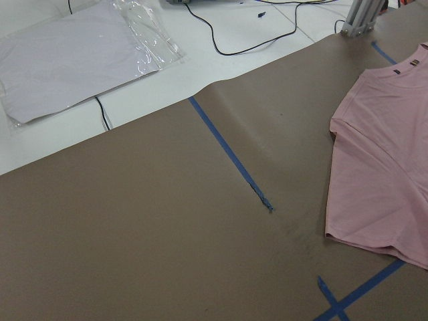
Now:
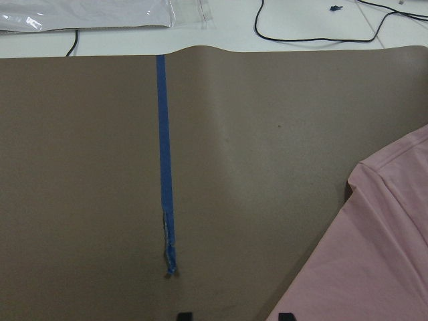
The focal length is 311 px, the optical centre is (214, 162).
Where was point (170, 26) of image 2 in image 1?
[159, 69]
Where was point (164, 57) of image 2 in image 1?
[193, 98]
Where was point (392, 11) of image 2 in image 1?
[298, 3]
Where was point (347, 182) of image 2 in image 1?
[330, 131]
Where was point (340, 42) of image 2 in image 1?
[276, 39]
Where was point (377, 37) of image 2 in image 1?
[297, 27]
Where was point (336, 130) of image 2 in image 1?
[311, 105]
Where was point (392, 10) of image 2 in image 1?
[298, 3]
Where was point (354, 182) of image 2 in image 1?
[334, 129]
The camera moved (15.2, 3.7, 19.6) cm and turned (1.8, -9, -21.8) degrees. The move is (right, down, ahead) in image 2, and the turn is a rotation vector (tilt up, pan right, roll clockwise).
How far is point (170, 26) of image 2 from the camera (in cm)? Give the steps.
Match in image 1: (159, 69)
Lens distortion: small
Corrected for the turn = (159, 69) rotated by (-1.8, 9, 21.8) degrees = (243, 75)
Disparity in x = 243 - 170 = 73 px
Pixels from centre = 243 - 214 = 29 px
Depth = (focal length × move right - pixels from centre × move ahead) / disparity = (311 × 15.2 - 29 × 19.6) / 73 = (4727.2 - 568.4) / 73 = 4158.8 / 73 = 57.0 cm
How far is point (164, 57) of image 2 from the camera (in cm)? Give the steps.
Match in image 1: (193, 98)
Lens distortion: small
Corrected for the turn = (193, 98) rotated by (-1.8, 9, 21.8) degrees = (264, 113)
Disparity in x = 264 - 164 = 100 px
Pixels from centre = 264 - 214 = 50 px
Depth = (focal length × move right - pixels from centre × move ahead) / disparity = (311 × 15.2 - 50 × 19.6) / 100 = (4727.2 - 980) / 100 = 3747.2 / 100 = 37.5 cm
